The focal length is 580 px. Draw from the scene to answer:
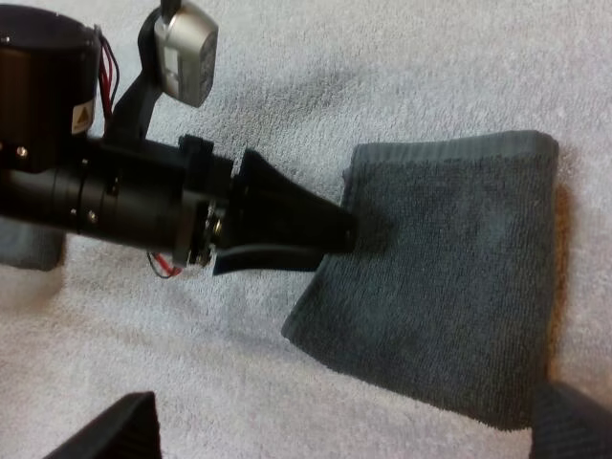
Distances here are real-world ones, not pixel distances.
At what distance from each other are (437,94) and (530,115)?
6.1 centimetres

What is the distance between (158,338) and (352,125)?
0.699ft

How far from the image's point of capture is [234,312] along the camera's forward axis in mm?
413

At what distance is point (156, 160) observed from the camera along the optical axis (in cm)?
29.4

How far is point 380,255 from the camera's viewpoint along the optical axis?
1.192ft

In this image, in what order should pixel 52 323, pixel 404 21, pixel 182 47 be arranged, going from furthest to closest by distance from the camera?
pixel 52 323
pixel 404 21
pixel 182 47

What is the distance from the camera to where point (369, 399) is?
13.86 inches

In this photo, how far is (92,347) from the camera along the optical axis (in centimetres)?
46.8

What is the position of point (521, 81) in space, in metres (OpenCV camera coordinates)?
(0.127, -0.095, 0.356)

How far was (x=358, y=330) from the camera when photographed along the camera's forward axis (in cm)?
35.3

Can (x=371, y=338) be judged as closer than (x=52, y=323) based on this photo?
Yes

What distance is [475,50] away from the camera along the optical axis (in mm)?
376

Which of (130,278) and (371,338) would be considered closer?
(371,338)

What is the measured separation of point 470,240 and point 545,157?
0.061m

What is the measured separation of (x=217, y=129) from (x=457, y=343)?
0.255 metres

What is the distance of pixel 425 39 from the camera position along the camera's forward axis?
1.297ft

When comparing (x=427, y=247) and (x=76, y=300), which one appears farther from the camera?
(x=76, y=300)

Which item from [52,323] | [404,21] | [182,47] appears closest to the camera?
[182,47]

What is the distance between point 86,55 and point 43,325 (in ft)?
1.017

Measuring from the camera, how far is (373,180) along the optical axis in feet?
1.233

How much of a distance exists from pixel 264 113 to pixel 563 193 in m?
0.224

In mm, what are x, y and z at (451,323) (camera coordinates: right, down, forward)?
(78, 48, 329)

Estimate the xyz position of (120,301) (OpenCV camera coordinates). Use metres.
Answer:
(-0.154, 0.051, 0.467)
